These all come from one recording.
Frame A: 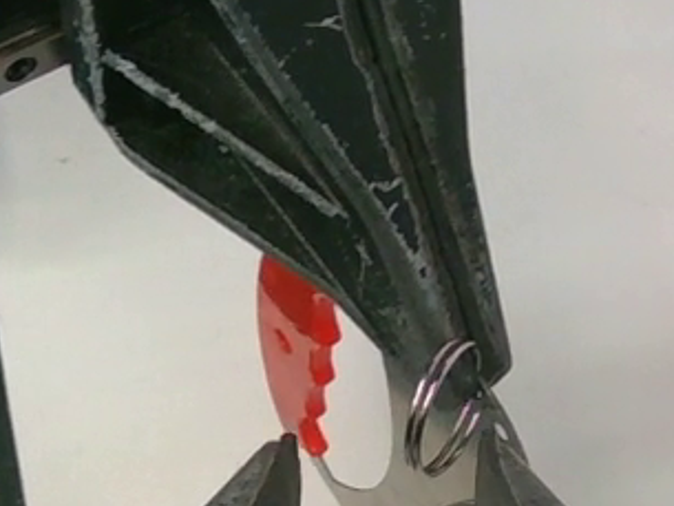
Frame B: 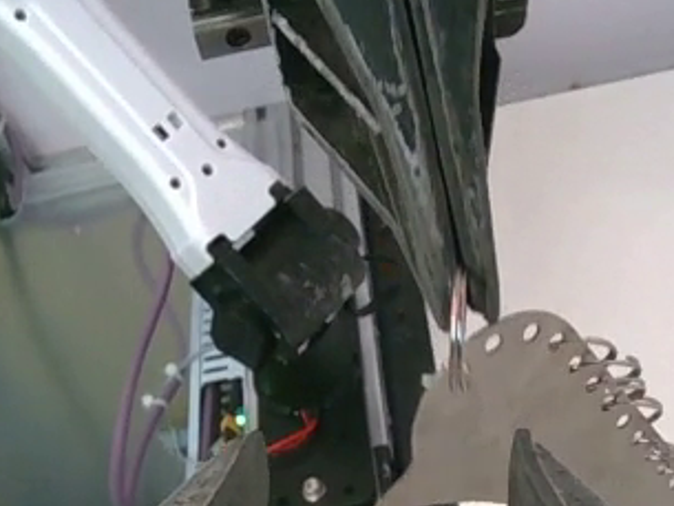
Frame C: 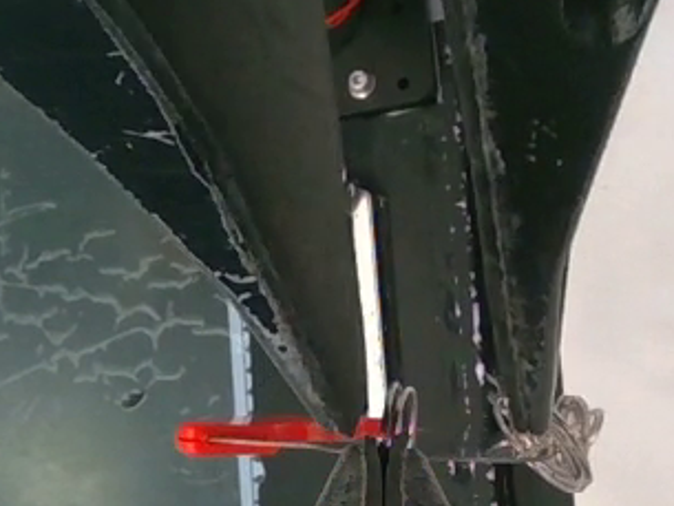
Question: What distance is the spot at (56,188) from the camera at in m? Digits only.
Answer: 0.541

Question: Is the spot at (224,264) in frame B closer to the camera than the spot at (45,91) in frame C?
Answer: no

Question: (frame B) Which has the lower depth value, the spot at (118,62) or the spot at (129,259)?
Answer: spot at (118,62)

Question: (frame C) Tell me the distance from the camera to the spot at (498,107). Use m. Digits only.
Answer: 0.092

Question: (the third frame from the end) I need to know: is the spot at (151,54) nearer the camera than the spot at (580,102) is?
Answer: yes

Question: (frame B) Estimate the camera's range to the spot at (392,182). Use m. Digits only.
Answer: 0.202

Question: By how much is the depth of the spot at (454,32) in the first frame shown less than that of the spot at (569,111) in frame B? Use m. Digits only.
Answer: 0.621

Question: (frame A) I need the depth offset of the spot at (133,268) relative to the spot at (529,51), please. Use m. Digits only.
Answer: -0.168

